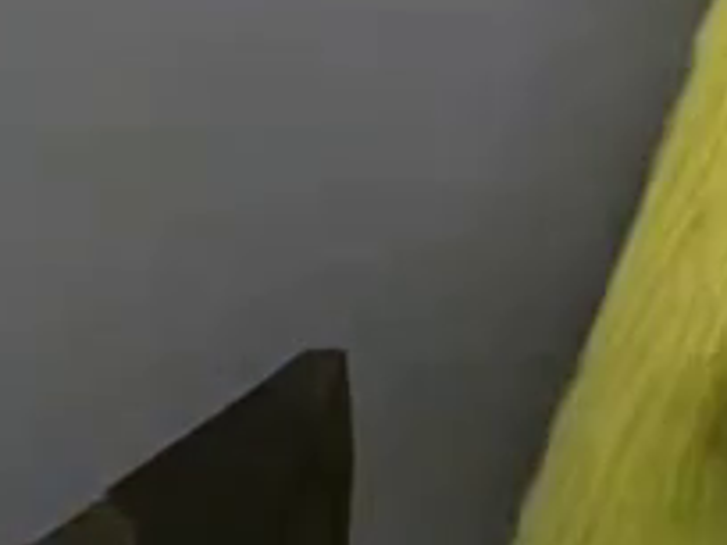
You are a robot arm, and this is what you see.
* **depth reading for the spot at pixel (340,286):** 13 cm
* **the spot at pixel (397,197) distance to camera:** 13 cm
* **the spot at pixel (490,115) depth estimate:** 13 cm
